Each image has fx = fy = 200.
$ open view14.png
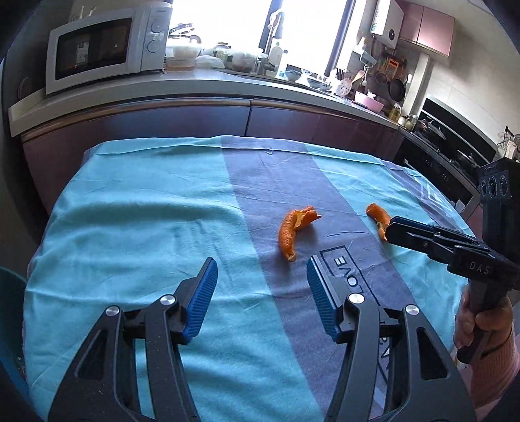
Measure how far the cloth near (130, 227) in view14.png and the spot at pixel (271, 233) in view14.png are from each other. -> 0.143 metres
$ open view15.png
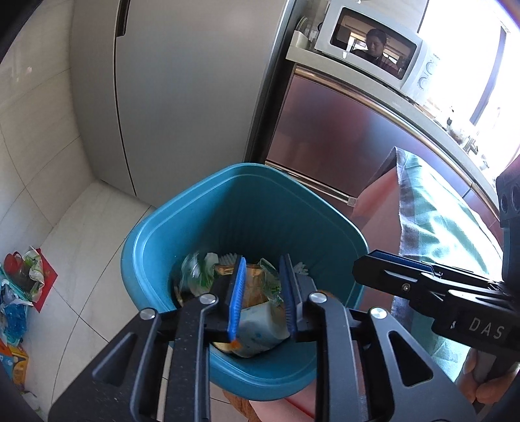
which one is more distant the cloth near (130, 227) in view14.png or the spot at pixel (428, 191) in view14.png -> The spot at pixel (428, 191) in view14.png is the farther one.
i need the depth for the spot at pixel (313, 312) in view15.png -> Estimated at 0.073 metres.
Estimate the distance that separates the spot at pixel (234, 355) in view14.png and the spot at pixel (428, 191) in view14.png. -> About 0.662 metres apart.
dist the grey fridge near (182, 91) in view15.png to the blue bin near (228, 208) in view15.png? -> They're about 0.393 metres apart.
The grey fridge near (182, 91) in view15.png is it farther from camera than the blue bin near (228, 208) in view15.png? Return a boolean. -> True
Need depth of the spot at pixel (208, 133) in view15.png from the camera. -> 0.503 metres.
